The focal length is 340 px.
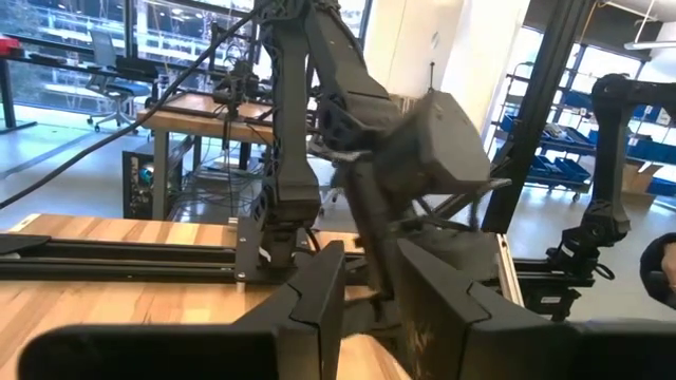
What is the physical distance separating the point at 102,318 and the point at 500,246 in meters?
0.582

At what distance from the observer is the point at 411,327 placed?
3.36 inches

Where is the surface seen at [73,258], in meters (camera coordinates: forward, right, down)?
(0.475, -0.374, 0.091)

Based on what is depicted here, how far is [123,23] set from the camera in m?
3.583

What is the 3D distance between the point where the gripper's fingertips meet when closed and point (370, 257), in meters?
0.188

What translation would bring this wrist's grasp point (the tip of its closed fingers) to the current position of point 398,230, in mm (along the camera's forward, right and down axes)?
(168, 37, 11)

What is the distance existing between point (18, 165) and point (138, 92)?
1.298m

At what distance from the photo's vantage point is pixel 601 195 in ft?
2.052

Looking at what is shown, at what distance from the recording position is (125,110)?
366.1 cm

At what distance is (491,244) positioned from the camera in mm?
256

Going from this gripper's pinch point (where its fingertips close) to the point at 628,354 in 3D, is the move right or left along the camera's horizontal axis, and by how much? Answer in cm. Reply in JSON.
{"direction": "right", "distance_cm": 2.0}

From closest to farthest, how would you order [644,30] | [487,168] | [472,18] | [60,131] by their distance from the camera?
[487,168] → [60,131] → [472,18] → [644,30]

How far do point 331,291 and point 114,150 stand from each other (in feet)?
13.420

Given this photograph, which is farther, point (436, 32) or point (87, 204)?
point (436, 32)

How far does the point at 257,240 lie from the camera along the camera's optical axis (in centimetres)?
57.5

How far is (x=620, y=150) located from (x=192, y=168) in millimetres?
2624

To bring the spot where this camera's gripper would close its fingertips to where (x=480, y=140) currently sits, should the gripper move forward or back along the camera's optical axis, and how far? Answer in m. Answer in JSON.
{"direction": "forward", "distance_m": 0.148}

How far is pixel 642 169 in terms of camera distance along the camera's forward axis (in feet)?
15.473

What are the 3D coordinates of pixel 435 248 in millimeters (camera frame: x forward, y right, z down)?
(245, 68, 40)

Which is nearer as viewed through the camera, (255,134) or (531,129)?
(531,129)

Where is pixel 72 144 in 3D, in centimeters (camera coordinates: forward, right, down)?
(334.6, -265.0, -48.7)

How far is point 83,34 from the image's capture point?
3.511 metres

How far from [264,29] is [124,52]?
407.8 centimetres

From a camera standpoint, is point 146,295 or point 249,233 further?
point 249,233

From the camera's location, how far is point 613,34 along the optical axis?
461.6cm

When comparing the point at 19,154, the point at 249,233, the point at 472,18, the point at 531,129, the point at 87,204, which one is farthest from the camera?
the point at 472,18

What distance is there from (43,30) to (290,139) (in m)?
4.461
